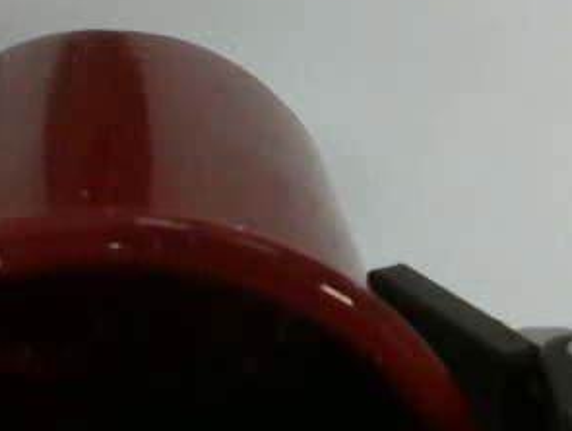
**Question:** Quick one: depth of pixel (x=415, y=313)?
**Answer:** around 0.167 meters

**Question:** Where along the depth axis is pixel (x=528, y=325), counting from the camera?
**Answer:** around 0.400 meters

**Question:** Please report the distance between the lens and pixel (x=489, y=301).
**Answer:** around 0.402 meters

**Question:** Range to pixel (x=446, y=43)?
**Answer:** around 0.397 meters

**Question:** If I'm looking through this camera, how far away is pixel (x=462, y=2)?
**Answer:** around 0.396 meters

